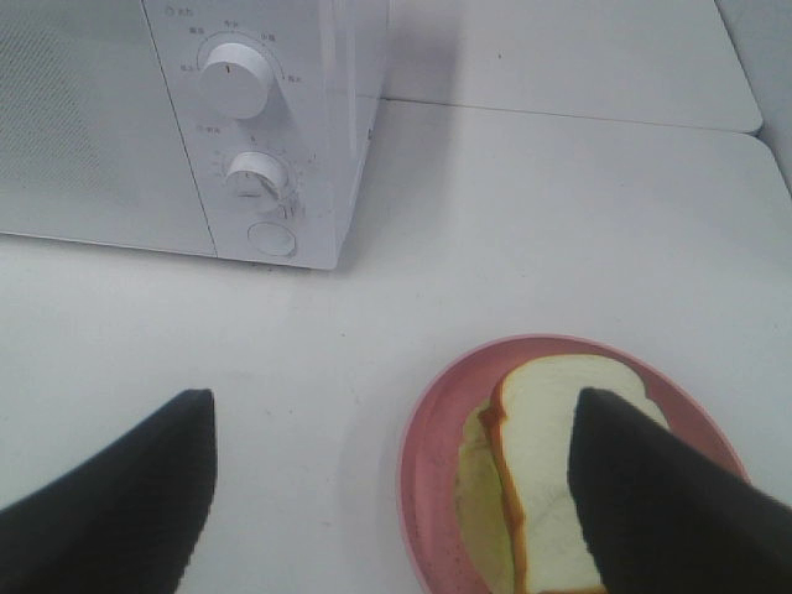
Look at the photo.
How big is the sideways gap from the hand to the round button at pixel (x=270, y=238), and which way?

That's 8.4 cm left.

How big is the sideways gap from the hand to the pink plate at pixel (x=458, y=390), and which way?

That's 4.7 cm right.

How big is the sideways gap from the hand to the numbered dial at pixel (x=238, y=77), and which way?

That's 7.8 cm left.

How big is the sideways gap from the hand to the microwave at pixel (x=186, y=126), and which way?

That's 12.1 cm left.

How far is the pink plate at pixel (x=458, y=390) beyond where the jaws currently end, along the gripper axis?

Approx. 25.3 cm.

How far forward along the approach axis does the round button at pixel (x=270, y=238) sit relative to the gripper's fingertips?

32.9 cm ahead.

